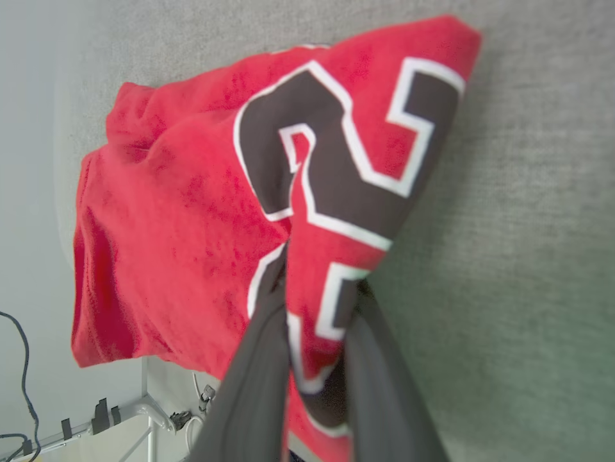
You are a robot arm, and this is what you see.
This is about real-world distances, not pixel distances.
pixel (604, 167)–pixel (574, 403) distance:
6.3 centimeters
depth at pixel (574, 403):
8.1 centimeters
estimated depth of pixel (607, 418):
7.7 centimeters
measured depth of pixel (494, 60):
8.2 centimeters
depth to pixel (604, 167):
7.0 centimeters
